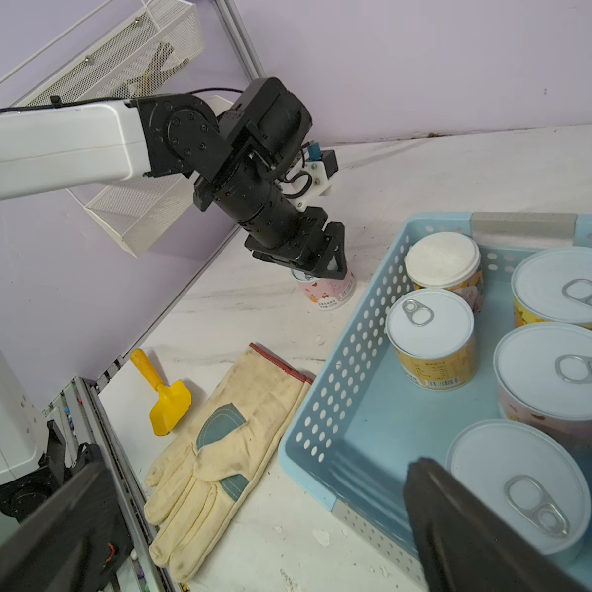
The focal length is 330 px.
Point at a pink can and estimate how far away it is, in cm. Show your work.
Position in the image: (563, 371)
Endpoints: (535, 427), (587, 329)
Size in the image = √((587 - 535)² + (427 - 329)²) = 111 px
True size ≈ 7.9 cm
Depth = focal length · true size / size in the image = 330 · 7.9 / 111 = 23.5 cm
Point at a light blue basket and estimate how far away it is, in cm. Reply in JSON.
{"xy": [368, 422], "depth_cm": 34.7}
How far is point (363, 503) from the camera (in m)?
0.304
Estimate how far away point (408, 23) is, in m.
0.493
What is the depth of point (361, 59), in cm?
58.2
